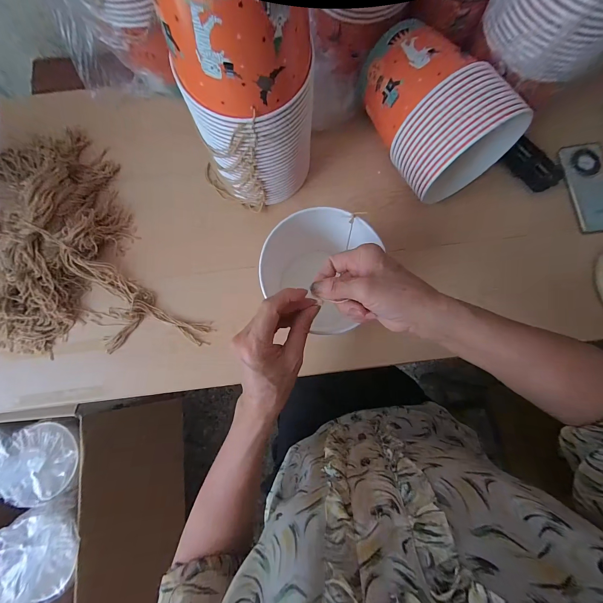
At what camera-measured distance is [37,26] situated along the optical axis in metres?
0.519

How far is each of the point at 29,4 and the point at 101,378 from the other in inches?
26.02

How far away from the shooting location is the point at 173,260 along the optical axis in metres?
0.540

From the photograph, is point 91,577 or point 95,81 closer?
point 95,81

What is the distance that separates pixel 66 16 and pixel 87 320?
46.7cm

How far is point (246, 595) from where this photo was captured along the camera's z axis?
9.06 inches

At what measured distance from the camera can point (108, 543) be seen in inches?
23.83

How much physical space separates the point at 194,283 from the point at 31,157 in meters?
0.352

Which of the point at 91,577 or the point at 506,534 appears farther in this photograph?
the point at 91,577

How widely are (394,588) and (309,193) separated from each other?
0.514 meters

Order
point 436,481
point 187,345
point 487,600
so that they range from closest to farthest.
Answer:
point 487,600 < point 436,481 < point 187,345

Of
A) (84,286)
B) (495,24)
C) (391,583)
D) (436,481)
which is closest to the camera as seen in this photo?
(391,583)

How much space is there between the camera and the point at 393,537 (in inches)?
8.77

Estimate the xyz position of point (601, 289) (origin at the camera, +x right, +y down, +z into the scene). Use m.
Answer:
(0.493, -0.020, 0.464)

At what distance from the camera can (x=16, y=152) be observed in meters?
0.507

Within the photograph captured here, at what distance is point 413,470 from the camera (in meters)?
0.269

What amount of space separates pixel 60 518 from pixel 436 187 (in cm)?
98.5

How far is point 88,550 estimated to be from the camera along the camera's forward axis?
23.27 inches

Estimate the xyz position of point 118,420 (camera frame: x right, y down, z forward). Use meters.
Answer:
(-0.434, 0.281, 0.667)

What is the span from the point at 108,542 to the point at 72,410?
29.3 centimetres

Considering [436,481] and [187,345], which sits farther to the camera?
[187,345]

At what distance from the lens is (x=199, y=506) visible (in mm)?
329

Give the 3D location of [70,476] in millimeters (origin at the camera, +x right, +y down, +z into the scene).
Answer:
(-504, 381, 614)
